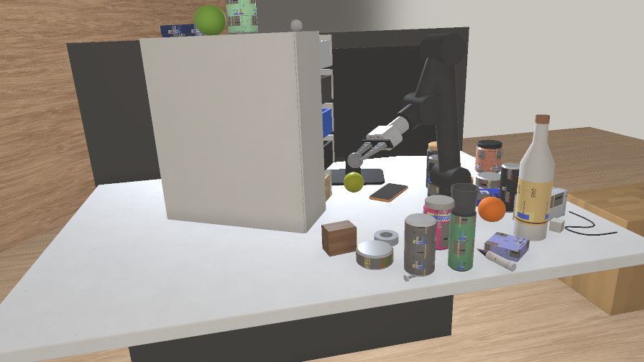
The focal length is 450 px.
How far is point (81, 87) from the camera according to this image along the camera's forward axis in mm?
1568

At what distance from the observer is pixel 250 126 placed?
1.149m

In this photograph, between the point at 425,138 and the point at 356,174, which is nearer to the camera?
the point at 356,174

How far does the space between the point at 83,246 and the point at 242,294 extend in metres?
0.526

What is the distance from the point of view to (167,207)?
1.316 m

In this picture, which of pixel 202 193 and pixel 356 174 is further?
pixel 356 174

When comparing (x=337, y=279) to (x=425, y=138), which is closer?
(x=337, y=279)

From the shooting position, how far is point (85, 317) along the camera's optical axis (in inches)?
34.21

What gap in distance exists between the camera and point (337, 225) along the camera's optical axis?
1077 millimetres

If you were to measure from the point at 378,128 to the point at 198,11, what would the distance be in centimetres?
54.7

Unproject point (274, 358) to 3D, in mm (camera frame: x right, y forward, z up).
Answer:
(-218, 2066, -812)

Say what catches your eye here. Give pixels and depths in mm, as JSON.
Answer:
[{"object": "can", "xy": [420, 244], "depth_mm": 938}, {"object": "box", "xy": [507, 246], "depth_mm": 1027}]

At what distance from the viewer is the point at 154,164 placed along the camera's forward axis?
1.697 meters

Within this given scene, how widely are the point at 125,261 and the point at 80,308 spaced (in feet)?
0.646

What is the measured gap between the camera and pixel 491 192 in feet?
4.337

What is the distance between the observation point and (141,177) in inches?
67.00

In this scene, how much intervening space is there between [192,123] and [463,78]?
1162 mm

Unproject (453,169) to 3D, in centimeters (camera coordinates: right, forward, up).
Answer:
(36.1, 124.6, 3.1)
